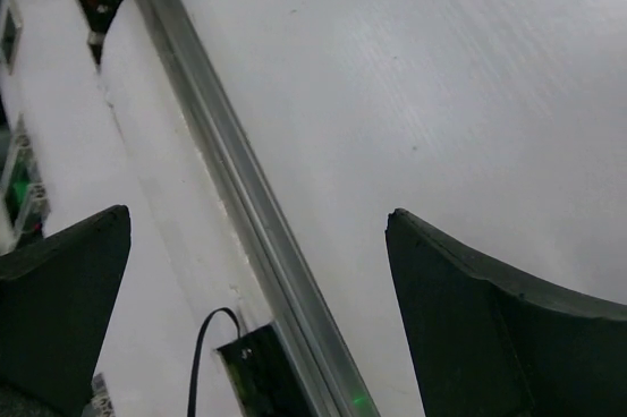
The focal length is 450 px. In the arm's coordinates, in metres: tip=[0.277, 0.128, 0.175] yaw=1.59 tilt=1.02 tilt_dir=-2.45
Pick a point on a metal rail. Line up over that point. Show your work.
Metal rail: pixel (313, 341)
Where the gripper would land: (467, 165)
Error right in the image: about -0.123 m
Error up in the image: about -0.166 m
Image right, in the arm's axes = (cos(yaw), sin(yaw)) = (cos(1.59), sin(1.59)) = (-0.019, 1.000)
Image up, in the arm's axes = (-sin(yaw), cos(yaw)) = (-1.000, -0.019)
Move = error right * image right + error up * image up = -0.123 * (-0.019, 1.000) + (-0.166) * (-1.000, -0.019) = (0.168, -0.120) m
New position = tip + move = (0.277, 0.128) + (0.168, -0.120) = (0.445, 0.008) m
Distance to move = sqrt(0.168^2 + (-0.120)^2) = 0.206 m
Already lined up (within 0.02 m)? 0.206 >= 0.02, so no
